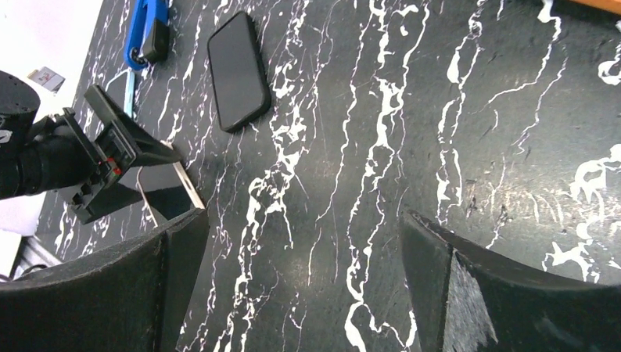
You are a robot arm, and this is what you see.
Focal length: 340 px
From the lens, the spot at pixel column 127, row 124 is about 14.8 in away.
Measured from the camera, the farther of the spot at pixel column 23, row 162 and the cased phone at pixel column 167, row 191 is the cased phone at pixel column 167, row 191.
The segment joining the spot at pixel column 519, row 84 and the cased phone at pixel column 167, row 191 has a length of 16.4 in.
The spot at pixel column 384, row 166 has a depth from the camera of 11.5 in.
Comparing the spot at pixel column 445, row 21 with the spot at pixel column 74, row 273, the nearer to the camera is the spot at pixel column 74, row 273.
